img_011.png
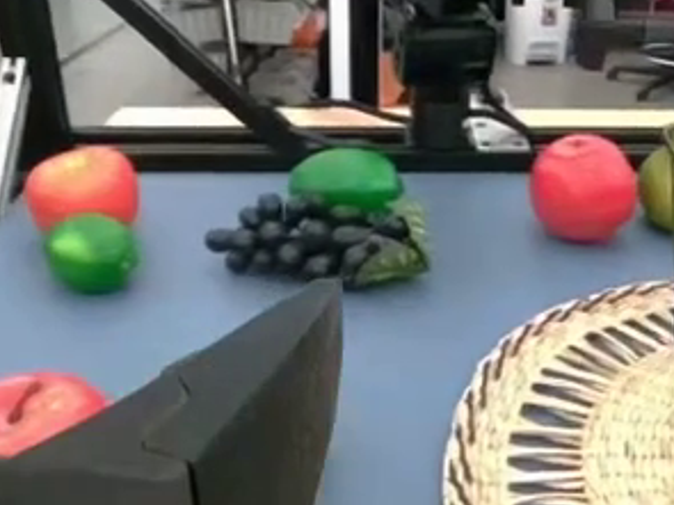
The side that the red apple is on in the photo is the right.
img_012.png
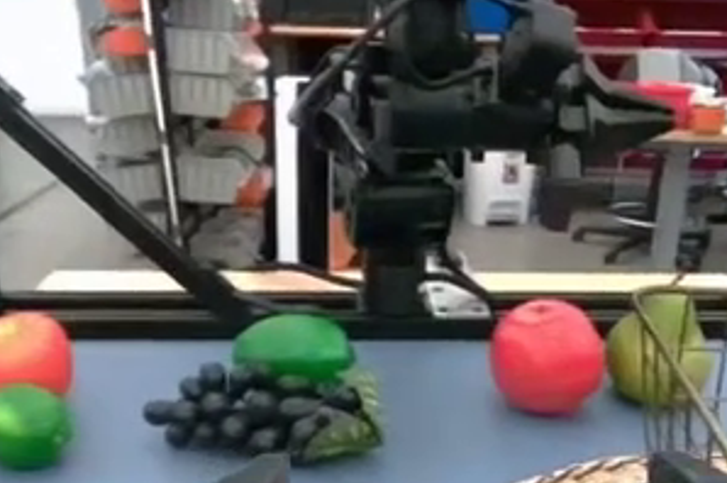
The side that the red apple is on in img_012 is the right.
